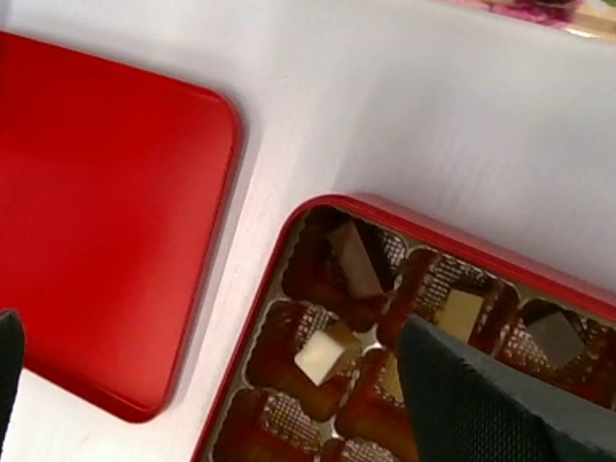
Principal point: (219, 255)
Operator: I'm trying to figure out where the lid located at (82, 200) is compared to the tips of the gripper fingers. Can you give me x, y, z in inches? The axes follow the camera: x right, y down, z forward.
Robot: (-3.0, -1.9, 8.3)
